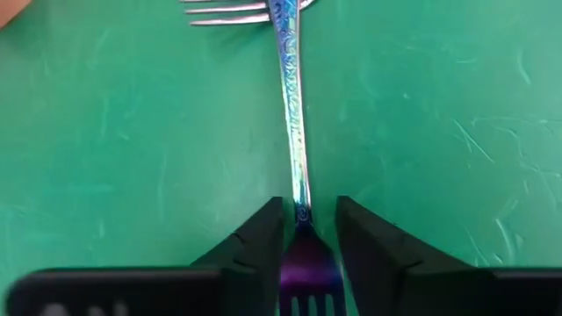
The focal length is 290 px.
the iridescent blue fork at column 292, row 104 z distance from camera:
11cm
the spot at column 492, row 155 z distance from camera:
10cm
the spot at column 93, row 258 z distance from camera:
11cm
